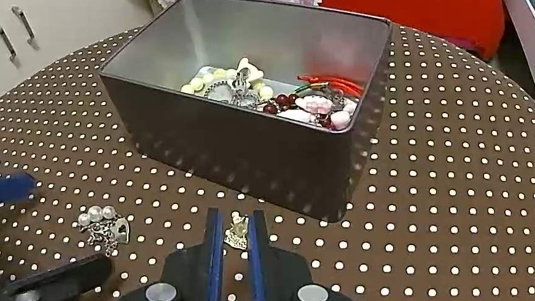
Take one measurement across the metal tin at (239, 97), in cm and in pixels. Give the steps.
Real span ≈ 11.5 cm
Edges: (211, 180), (273, 2)
Span in the image = √((273 − 211)² + (180 − 2)²) = 188 px
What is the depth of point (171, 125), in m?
0.200
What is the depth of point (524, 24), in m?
0.879
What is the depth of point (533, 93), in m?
1.086
